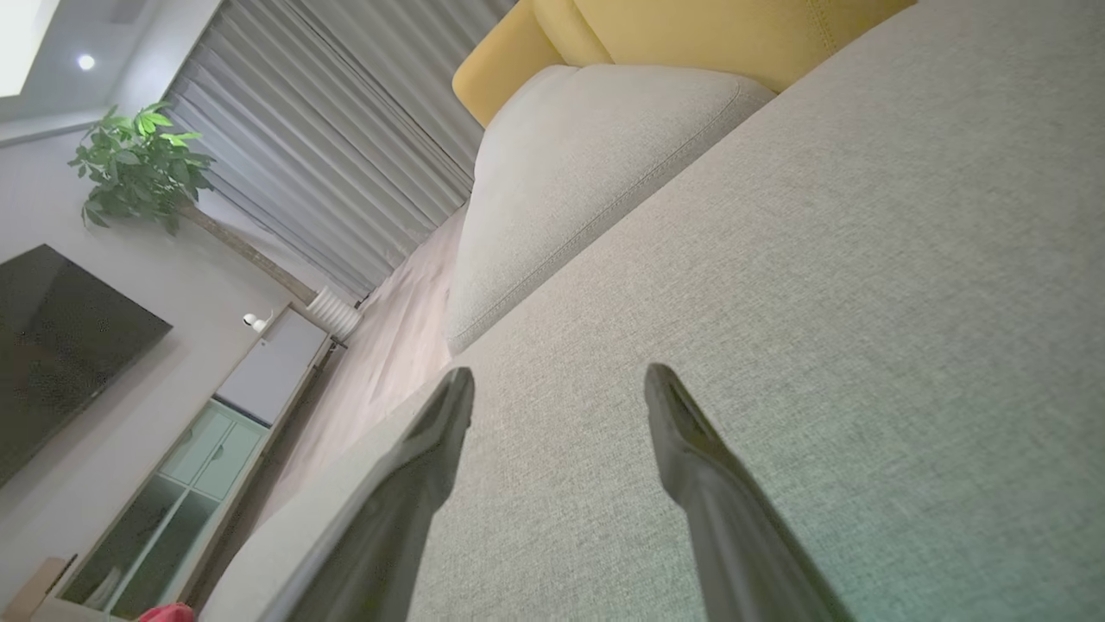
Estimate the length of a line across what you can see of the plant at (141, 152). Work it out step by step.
Real size: about 71.7 cm
Edge pixels: (135, 217), (147, 106)
Apparent size = sqrt((147 - 135)^2 + (217 - 106)^2) = 112 px
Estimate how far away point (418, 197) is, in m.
3.58
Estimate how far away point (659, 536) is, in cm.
16.1
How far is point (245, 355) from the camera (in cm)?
235.4
